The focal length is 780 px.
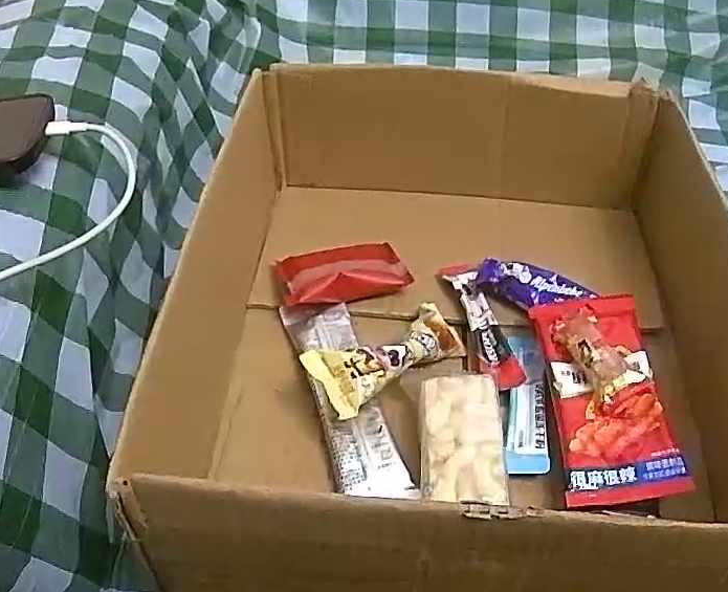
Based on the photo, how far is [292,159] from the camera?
0.56 m

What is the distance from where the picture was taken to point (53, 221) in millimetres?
391

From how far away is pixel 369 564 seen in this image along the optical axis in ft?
0.92

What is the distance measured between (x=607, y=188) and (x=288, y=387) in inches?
10.88

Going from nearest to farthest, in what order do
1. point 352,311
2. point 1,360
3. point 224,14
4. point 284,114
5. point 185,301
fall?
point 1,360 < point 185,301 < point 352,311 < point 284,114 < point 224,14

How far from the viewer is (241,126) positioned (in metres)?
0.46

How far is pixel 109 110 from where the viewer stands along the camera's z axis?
0.48 m

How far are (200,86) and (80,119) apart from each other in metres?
0.21

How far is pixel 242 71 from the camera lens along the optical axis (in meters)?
0.70

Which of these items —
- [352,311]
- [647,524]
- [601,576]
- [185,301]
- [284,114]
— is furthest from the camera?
[284,114]

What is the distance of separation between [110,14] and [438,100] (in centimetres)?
26.3

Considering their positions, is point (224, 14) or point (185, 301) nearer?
point (185, 301)

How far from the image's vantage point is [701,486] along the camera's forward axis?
37.4cm

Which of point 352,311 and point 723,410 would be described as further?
point 352,311

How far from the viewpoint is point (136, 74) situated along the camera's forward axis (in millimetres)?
533

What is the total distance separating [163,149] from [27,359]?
0.26 meters

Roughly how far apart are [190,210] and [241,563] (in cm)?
37.1

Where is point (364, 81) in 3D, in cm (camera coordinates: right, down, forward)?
(0.2, -14.4, 51.0)

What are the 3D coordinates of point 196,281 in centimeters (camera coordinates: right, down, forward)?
(-8.2, -0.8, 37.7)

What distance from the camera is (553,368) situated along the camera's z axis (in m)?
0.41

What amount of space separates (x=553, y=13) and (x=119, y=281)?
0.52 m

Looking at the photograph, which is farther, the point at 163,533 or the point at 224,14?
the point at 224,14

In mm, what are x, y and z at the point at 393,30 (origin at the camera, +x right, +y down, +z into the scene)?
(34, -268, 755)
